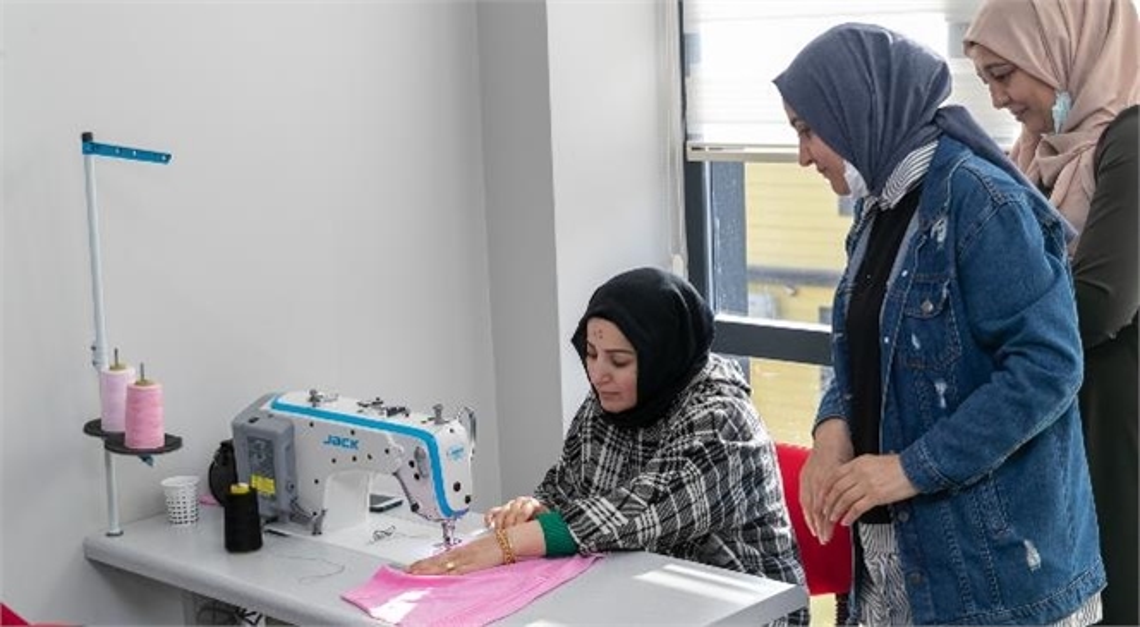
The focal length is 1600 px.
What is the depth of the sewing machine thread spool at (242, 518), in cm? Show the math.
Edge pixels: (240, 483), (243, 553)
Actual span ≈ 11.6 cm
Apparent span = √((243 − 240)² + (553 − 483)²) = 70 px
Depth = focal length × actual span ÷ apparent span = 1600 × 11.6 ÷ 70 = 265.1 cm
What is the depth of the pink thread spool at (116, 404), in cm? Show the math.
Edge pixels: (121, 367), (117, 433)
Actual span ≈ 11.2 cm
Apparent span = √((121 − 117)² + (433 − 367)²) = 66 px
Depth = focal length × actual span ÷ apparent span = 1600 × 11.2 ÷ 66 = 271.5 cm
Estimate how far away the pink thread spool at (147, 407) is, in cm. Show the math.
Edge pixels: (141, 363), (141, 452)
Actual span ≈ 14.8 cm
Apparent span = 452 − 363 = 89 px
Depth = focal length × actual span ÷ apparent span = 1600 × 14.8 ÷ 89 = 266.1 cm
